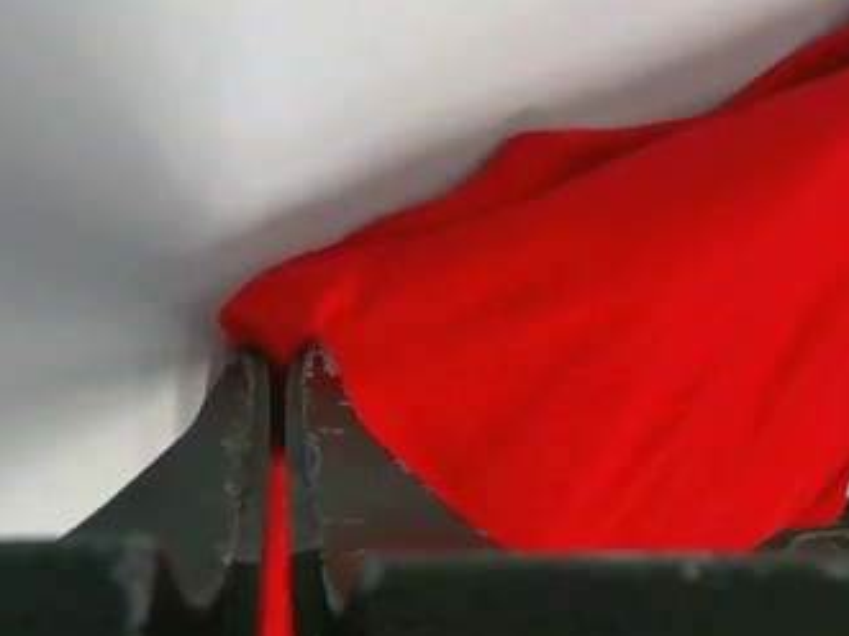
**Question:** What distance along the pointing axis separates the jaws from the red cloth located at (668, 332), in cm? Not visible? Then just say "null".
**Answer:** Moving straight along its axis, the tool tip reaches the level of the red cloth located at (668, 332) after 2.8 cm.

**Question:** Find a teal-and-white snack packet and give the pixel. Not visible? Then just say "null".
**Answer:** null

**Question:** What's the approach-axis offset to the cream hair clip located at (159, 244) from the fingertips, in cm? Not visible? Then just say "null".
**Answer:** null

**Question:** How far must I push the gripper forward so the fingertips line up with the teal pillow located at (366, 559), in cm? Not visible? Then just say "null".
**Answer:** null

